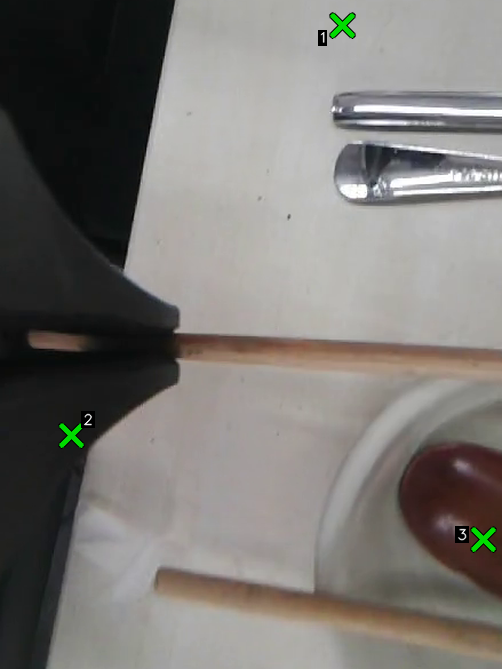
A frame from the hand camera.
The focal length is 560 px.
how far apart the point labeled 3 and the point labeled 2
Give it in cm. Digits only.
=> 13.2
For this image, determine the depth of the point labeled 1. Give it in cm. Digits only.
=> 19.2
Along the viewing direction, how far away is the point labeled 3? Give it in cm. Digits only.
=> 16.1
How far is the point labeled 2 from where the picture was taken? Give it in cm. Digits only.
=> 7.8
